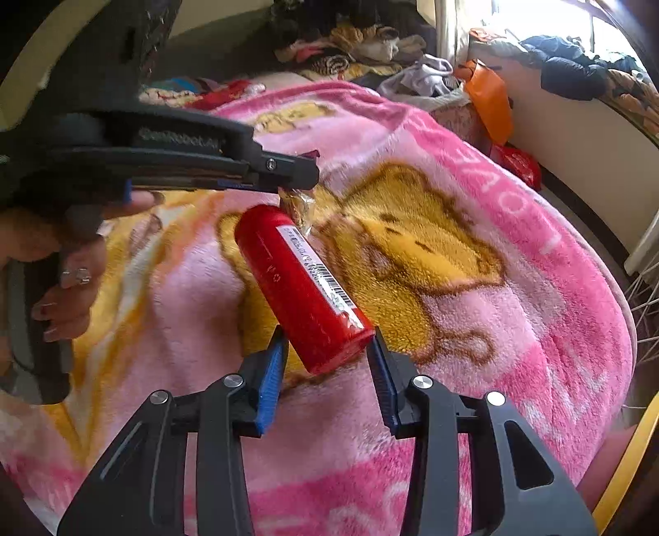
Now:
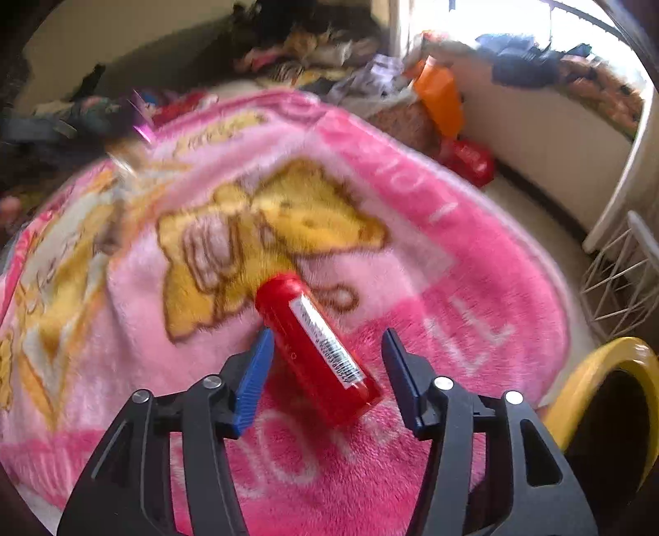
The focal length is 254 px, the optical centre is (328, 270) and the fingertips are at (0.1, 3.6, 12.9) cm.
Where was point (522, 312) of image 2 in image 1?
[613, 357]
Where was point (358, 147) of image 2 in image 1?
[458, 156]
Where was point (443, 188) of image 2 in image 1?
[545, 213]
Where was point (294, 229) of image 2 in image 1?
[411, 253]
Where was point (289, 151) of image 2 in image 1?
[379, 151]
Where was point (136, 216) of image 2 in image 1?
[188, 215]
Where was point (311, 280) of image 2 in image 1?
[443, 323]
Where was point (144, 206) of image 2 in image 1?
[199, 203]
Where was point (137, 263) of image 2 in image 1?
[193, 277]
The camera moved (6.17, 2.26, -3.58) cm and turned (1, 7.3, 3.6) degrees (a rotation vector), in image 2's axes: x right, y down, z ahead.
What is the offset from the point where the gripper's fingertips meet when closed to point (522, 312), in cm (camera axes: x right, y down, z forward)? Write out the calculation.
Match in image 1: (613, 357)
Lens distortion: too large to triangulate
Depth ≈ 14.4 cm
Right of the camera ≈ 14.3 cm
Down from the camera ≈ 3.0 cm
From the fingertips = (right, down, depth) - fingertips = (14.3, 3.0, 14.4) - (0.1, 3.6, 12.9) = (14.2, -0.6, 1.5) cm
Is that point where the fingertips would close? no
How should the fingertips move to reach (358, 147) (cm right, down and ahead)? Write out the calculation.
Match in image 1: (458, 156)
Lens distortion: too large to triangulate
Depth ≈ 27.6 cm
Right of the camera ≈ 3.6 cm
Down from the camera ≈ -14.7 cm
From the fingertips = (right, down, depth) - fingertips = (3.6, -14.7, 27.6) - (0.1, 3.6, 12.9) = (3.5, -18.3, 14.7) cm
Is that point where the fingertips would close? no
